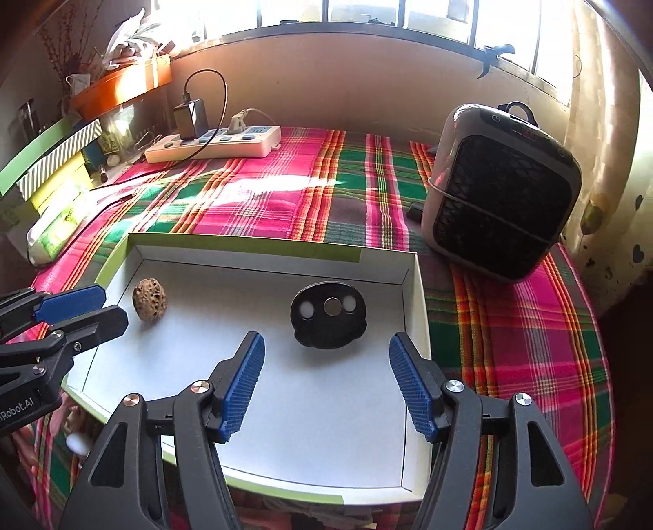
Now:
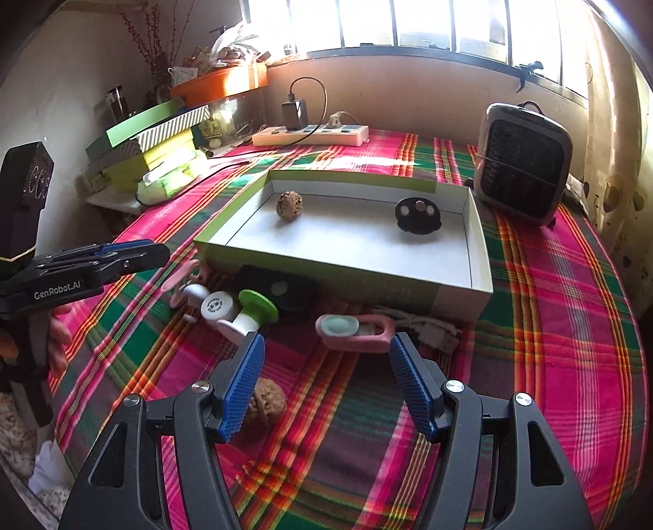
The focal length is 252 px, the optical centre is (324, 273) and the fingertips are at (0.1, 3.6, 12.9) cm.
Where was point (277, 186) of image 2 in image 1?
[144, 252]
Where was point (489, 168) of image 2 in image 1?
[450, 209]
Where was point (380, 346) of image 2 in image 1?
out of view
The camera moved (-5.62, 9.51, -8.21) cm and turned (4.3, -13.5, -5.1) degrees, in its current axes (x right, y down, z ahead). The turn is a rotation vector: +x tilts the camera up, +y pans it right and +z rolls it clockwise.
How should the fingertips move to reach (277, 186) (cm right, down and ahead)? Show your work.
In image 1: (144, 252)
Lens distortion: significant, but it mostly cancels in the depth
Without the rotation = (144, 252) rotated by (-4.3, 13.5, 5.1) degrees = (224, 261)
Shift in y = 261 - 186 = 75 px
Pixels from centre = 261 - 273 = -12 px
Depth = (focal length · move down - pixels from centre · move ahead) / shift = (252 · 9.51 - (-12) · (-8.21)) / 75 = (2396.52 - 98.52) / 75 = 2298 / 75 = 30.6 cm
Right of the camera ≈ -6.1 cm
Down from the camera ≈ -11.2 cm
Offset = (right, down, depth) - fingertips = (-6.1, -11.2, 30.6) - (0.1, 3.6, 12.9) = (-6.2, -14.8, 17.7) cm
If I closed now, would that point be between the fingertips? no
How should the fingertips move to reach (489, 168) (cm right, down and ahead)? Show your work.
In image 1: (450, 209)
Lens distortion: too large to triangulate
Estimated depth ≈ 22.4 cm
Right of the camera ≈ 19.0 cm
Down from the camera ≈ -12.1 cm
Offset = (right, down, depth) - fingertips = (19.0, -12.1, 22.4) - (0.1, 3.6, 12.9) = (18.9, -15.7, 9.5) cm
If I closed now, would that point be between the fingertips? no
